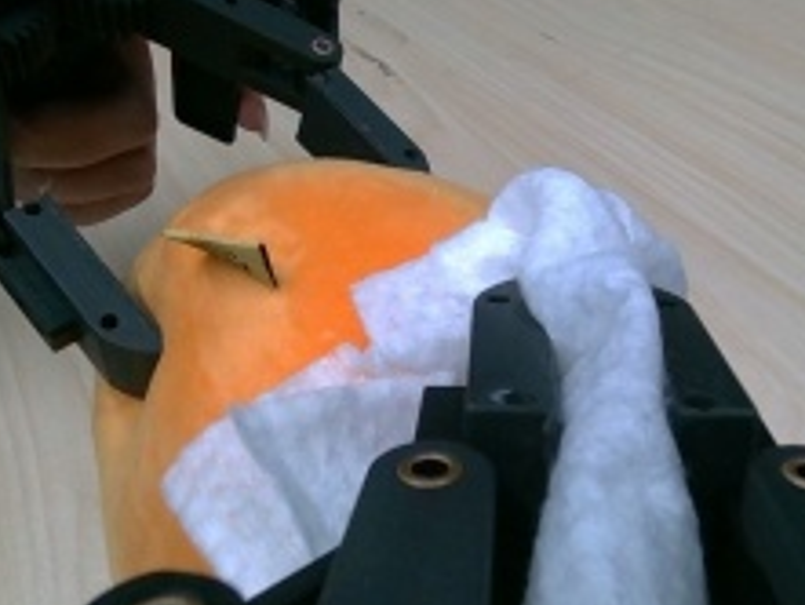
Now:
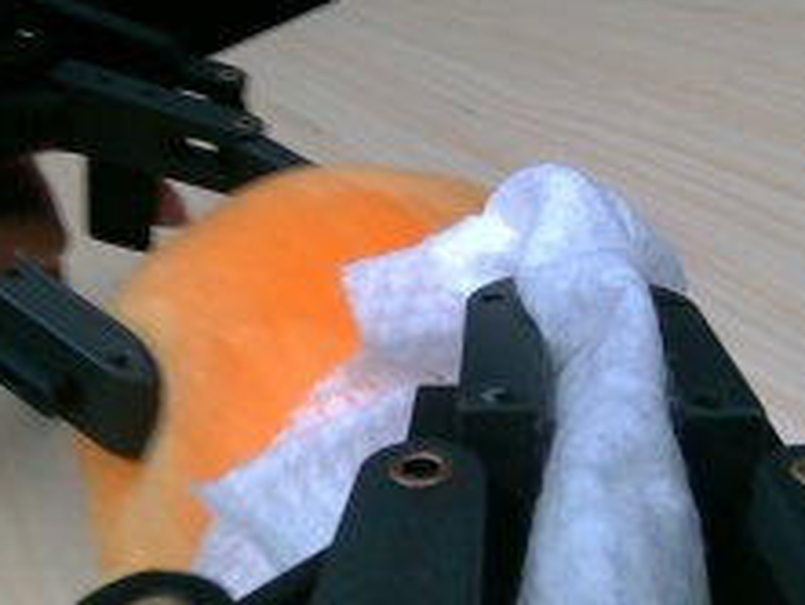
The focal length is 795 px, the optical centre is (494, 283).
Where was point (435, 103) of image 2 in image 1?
[518, 27]
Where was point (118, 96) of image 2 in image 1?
moved
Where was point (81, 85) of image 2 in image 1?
moved
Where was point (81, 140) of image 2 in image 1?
moved
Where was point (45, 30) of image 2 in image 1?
moved
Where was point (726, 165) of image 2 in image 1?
[783, 112]
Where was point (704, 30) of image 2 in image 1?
out of view
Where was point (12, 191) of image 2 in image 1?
moved
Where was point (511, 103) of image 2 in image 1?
[589, 35]
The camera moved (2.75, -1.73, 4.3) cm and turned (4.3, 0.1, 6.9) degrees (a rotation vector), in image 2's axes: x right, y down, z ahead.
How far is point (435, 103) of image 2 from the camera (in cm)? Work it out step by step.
Same point in image 1: (518, 27)
Lens distortion: small
Without the rotation = (518, 27) rotated by (-4.3, -0.1, -6.9) degrees = (489, 90)
Disparity in x = 489 - 435 = 54 px
Pixels from centre = 489 - 494 = -5 px
Depth = (focal length * move right - pixels from centre * move ahead) / disparity = (795 * 2.75 - (-5) * 4.3) / 54 = (2186.25 - (-21.5)) / 54 = 2207.75 / 54 = 40.9 cm
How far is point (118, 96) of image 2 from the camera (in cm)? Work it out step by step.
Same point in image 1: it moved, so can't triangulate
Estimated depth ≈ 19.2 cm
